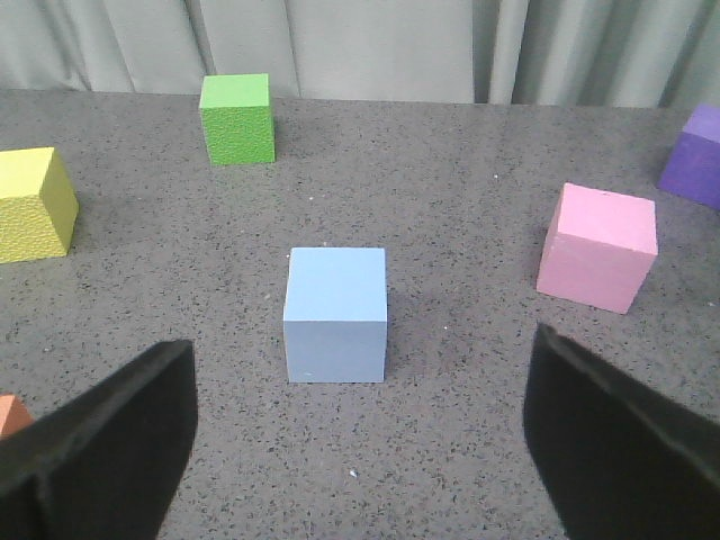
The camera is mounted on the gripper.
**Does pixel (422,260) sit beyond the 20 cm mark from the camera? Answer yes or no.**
yes

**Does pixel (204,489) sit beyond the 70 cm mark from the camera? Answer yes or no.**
no

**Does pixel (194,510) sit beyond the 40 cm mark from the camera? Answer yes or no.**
no

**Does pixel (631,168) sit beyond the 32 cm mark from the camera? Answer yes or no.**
yes

